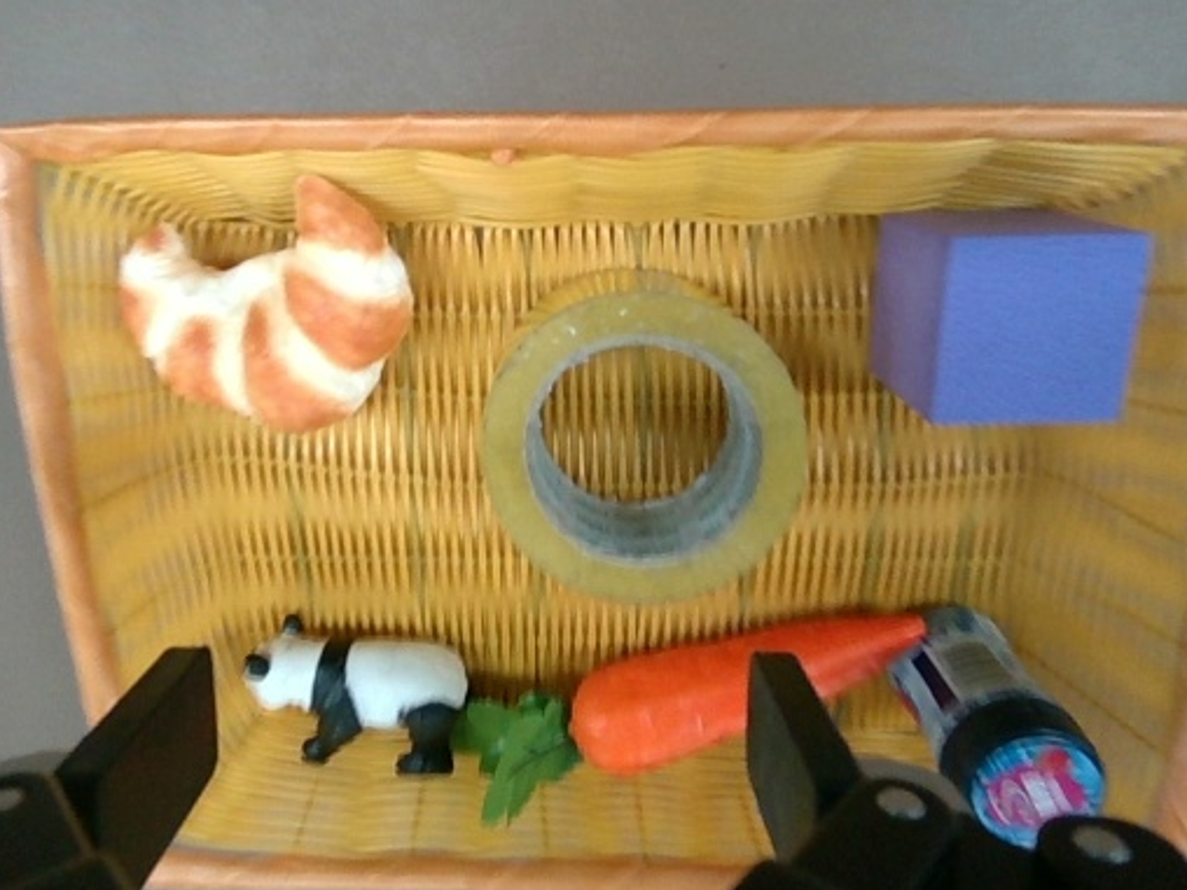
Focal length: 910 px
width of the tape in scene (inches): 4.4
